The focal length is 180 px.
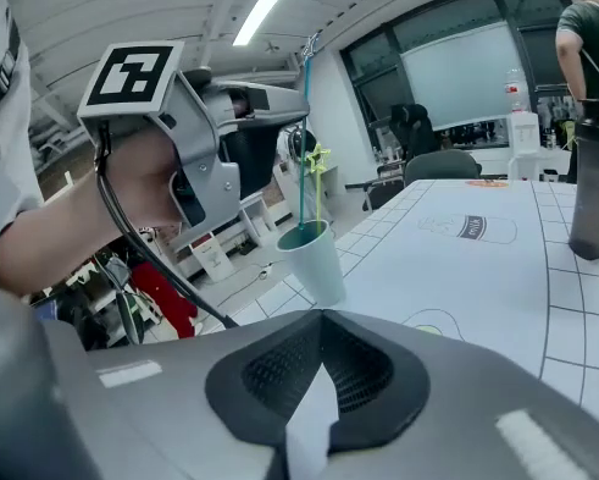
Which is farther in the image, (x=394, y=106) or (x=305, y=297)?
(x=394, y=106)

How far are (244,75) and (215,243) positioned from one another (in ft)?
7.76

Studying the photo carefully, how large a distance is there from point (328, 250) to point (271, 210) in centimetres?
298.3

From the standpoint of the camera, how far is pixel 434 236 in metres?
0.31

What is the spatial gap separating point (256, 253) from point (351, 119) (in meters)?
2.57

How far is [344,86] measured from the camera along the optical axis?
7.212ft

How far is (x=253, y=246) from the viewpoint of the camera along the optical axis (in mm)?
2936

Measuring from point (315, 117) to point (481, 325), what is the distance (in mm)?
3605

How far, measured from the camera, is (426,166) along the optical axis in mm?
853

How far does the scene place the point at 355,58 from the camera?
6.620 ft

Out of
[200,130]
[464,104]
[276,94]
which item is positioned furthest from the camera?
[464,104]

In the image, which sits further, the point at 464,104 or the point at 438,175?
the point at 464,104

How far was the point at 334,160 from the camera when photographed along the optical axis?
10.479ft

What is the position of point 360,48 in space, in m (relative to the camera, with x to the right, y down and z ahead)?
(0.864, -2.959, 1.854)

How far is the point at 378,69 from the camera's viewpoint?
1.91 meters

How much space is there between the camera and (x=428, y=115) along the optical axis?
185.4 centimetres

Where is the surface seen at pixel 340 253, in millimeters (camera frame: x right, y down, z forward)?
(93, 32, 411)

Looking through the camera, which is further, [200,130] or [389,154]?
[389,154]

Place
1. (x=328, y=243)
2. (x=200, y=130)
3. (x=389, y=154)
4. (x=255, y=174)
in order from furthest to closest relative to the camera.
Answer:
(x=389, y=154) > (x=328, y=243) > (x=255, y=174) > (x=200, y=130)

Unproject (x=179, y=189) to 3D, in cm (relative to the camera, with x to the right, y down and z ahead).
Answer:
(-9.0, -3.5, 12.4)

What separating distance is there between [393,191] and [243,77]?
8.488 ft

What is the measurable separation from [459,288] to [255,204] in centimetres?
273.2

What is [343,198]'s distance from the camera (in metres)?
3.21
